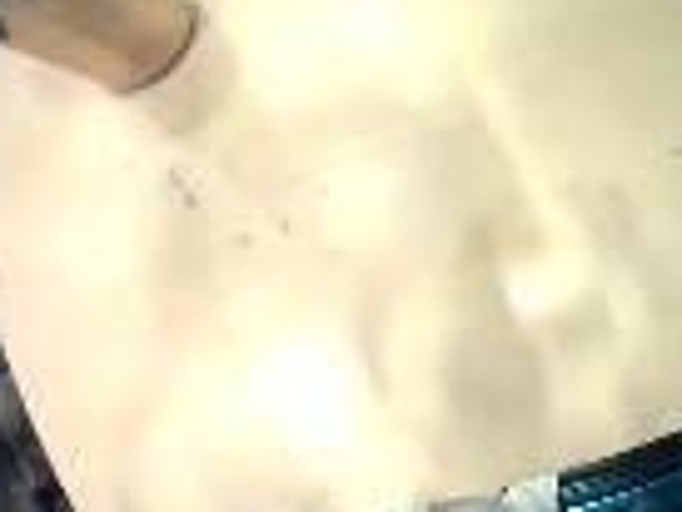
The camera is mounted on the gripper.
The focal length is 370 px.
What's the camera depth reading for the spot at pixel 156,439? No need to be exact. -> 275 mm
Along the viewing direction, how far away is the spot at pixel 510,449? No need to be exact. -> 223 mm
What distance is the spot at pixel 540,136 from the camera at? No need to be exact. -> 239 mm
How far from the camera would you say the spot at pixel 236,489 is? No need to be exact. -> 258 mm
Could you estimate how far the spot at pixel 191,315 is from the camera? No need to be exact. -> 274 mm
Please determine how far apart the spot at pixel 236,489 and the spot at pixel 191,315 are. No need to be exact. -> 153 mm
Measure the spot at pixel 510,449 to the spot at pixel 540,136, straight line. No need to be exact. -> 206 mm
